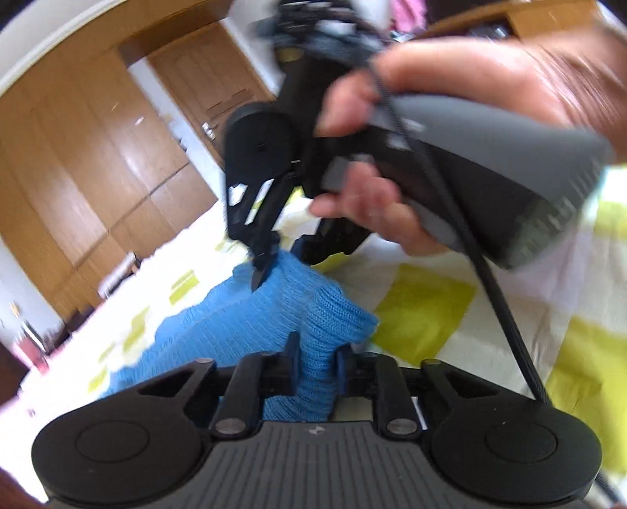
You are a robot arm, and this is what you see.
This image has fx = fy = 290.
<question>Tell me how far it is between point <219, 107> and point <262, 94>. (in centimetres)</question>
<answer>Around 49.1 cm.</answer>
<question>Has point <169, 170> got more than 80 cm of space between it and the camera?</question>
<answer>yes</answer>
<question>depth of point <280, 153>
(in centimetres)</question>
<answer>Looks like 14.7 cm.</answer>
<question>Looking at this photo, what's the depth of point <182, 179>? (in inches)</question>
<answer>79.7 in or so.</answer>
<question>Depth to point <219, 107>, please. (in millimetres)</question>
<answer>2455 mm or so.</answer>
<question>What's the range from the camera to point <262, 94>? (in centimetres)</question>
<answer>Close to 263.0 cm.</answer>
